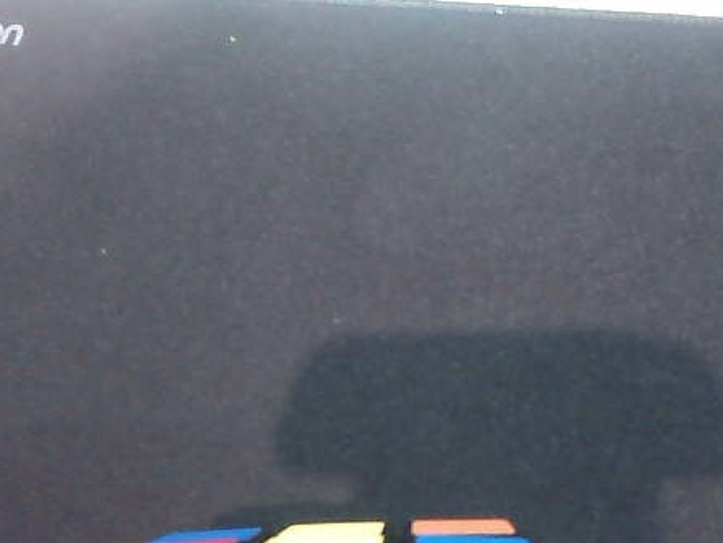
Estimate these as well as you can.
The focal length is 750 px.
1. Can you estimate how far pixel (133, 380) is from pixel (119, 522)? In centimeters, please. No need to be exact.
3
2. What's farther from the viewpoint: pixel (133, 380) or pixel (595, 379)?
pixel (133, 380)
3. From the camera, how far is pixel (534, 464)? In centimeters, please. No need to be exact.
13
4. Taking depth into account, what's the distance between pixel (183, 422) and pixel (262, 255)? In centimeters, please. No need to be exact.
4
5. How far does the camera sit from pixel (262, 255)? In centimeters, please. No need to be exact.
16
